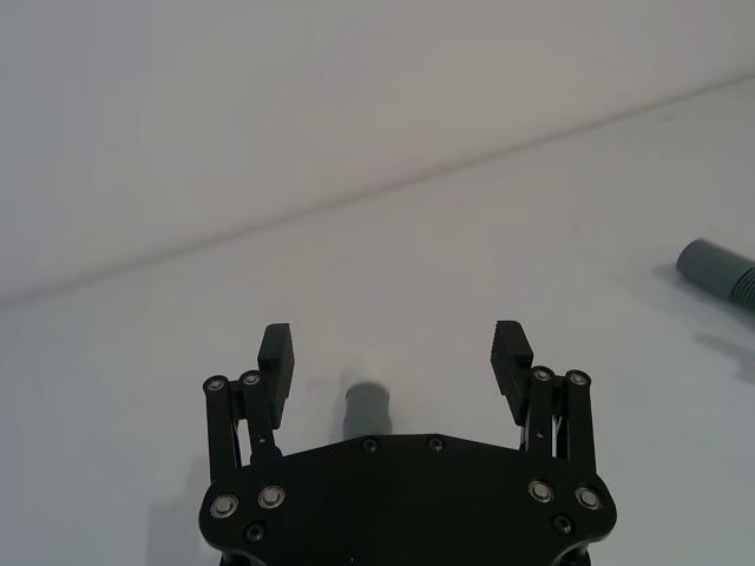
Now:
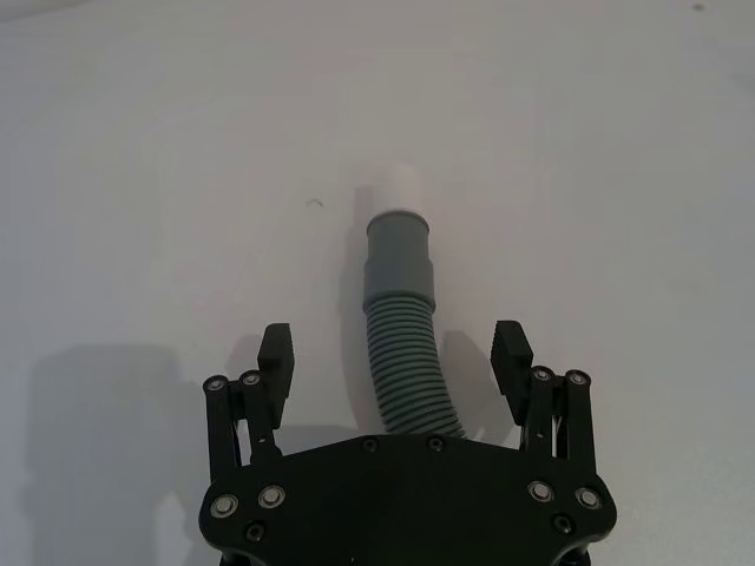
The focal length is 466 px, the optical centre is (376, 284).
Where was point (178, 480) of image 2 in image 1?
out of view
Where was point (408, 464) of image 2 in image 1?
on the gripper
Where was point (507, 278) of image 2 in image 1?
[449, 423]
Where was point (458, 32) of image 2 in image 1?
[412, 259]
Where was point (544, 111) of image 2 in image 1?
[472, 305]
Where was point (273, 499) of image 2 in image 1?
on the gripper
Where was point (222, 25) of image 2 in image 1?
[253, 265]
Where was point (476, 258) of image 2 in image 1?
[426, 410]
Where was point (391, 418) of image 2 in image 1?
hidden
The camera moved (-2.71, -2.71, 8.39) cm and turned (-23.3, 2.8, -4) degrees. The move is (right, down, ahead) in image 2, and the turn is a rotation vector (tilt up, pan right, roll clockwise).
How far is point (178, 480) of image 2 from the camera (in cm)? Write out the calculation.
In image 1: out of view, so can't triangulate
Estimated depth ≈ 17.3 cm
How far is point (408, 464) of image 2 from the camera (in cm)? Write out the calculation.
In image 1: it moves with the camera, so can't triangulate
Estimated depth ≈ 10.5 cm
